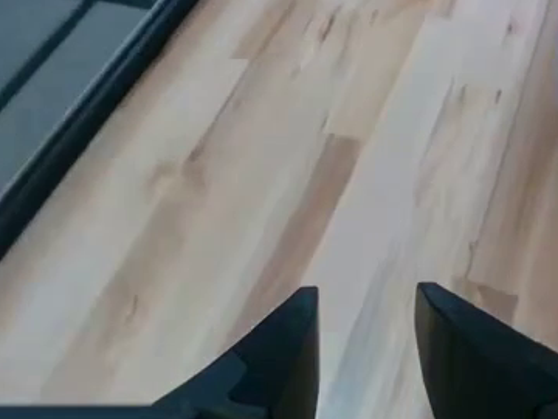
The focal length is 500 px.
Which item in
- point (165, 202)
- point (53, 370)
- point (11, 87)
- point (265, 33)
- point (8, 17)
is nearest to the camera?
point (53, 370)

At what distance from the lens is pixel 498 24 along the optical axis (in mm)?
414

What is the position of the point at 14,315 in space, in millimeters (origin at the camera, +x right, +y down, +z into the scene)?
(-187, 76, 369)

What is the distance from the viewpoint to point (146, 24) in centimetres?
49.3

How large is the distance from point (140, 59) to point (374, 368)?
0.349 meters

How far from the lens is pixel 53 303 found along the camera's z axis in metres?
0.367

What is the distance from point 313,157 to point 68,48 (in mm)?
1880

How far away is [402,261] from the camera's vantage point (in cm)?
32.4

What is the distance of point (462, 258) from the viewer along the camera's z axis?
1.036 ft

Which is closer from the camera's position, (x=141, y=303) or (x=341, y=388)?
(x=341, y=388)

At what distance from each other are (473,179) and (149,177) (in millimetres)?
248

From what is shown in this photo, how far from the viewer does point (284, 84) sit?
431 mm

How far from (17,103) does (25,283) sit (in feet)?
5.615

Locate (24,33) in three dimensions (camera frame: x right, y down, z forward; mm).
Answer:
(-1019, -706, 2099)

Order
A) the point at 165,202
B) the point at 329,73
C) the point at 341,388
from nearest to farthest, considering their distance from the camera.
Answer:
the point at 341,388 < the point at 165,202 < the point at 329,73

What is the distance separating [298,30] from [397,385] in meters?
0.325

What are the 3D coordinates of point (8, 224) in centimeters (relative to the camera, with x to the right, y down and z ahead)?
(-20.8, 1.2, 40.2)

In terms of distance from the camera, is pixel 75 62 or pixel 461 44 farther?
pixel 75 62

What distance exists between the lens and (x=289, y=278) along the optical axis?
336 millimetres

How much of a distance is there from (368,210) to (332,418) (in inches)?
5.51

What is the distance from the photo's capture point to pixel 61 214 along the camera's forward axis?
408mm

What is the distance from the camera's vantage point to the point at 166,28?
0.494m

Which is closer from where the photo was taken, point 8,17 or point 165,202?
point 165,202
